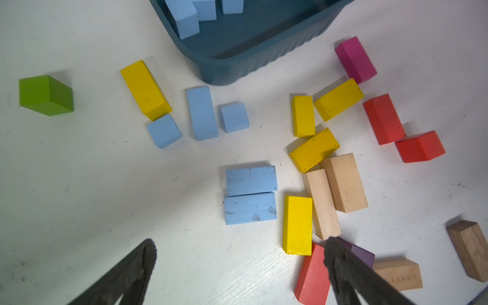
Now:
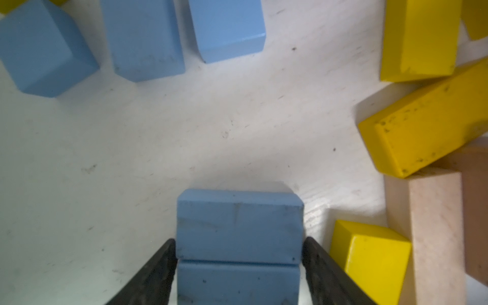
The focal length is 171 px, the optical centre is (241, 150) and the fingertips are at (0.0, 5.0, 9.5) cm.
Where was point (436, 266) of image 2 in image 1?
[323, 207]
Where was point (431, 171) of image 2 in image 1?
[316, 169]
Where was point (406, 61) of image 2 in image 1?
[299, 130]
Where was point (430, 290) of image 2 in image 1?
[323, 218]
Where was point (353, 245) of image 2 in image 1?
[289, 201]
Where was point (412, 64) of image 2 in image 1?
[301, 131]
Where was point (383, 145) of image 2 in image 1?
[296, 160]
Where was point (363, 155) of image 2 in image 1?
[292, 166]
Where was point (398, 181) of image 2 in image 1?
[304, 174]
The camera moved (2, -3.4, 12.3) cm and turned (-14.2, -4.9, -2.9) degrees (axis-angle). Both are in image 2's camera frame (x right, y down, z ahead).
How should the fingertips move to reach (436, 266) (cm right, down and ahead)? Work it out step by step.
Match in image 1: (323, 207)
Lens distortion: small
Corrected for the turn = (323, 207) rotated by (14.2, 4.9, 2.9) degrees = (335, 168)
Parallax in x = 335 - 436 = -101 px
Pixels from centre = 335 - 241 = 94 px
Depth = (focal length * move right - pixels from centre * move ahead) / parallax = (171 * 2 - 94 * 12.3) / (-101) = (342 - 1156.2) / (-101) = -814.2 / (-101) = 8.1 cm
Right of the camera: about 9.3 cm
Down from the camera: about 5.2 cm
Offset = (right, down, depth) - fingertips = (9.3, 5.2, 8.1) - (0.0, 5.0, 9.5) = (9.3, 0.2, -1.4) cm
Between the fingers? no
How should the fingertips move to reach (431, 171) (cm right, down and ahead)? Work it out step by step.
Match in image 1: (316, 169)
Lens distortion: small
Corrected for the turn = (316, 169) rotated by (14.2, 4.9, 2.9) degrees = (334, 131)
Parallax in x = 334 - 431 = -97 px
Pixels from centre = 334 - 241 = 93 px
Depth = (focal length * move right - pixels from centre * move ahead) / parallax = (171 * 2 - 93 * 12.3) / (-97) = (342 - 1143.9) / (-97) = -801.9 / (-97) = 8.3 cm
Right of the camera = (x - centre x) * depth / focal length = (431 - 241) * 8.3 / 171 = 9.2 cm
Down from the camera = (y - centre y) * depth / focal length = (171 - 150) * 8.3 / 171 = 1.0 cm
Offset = (right, down, depth) - fingertips = (9.2, 1.0, 8.3) - (0.0, 5.0, 9.5) = (9.2, -4.0, -1.2) cm
Between the fingers? no
